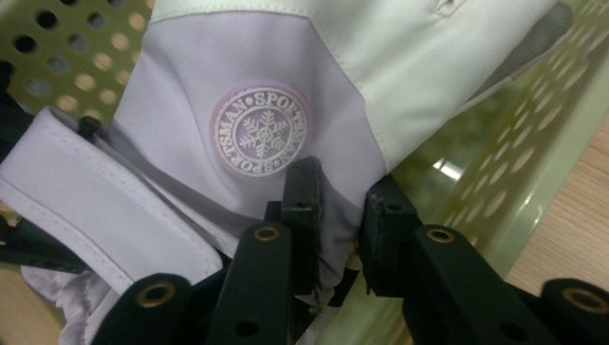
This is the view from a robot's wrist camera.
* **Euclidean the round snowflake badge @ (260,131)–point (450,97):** 51 millimeters.
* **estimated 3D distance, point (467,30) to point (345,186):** 49 millimeters.
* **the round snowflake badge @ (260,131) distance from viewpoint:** 88 millimeters.
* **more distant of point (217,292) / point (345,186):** Point (345,186).
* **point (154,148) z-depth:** 90 millimeters.
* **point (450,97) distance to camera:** 80 millimeters.
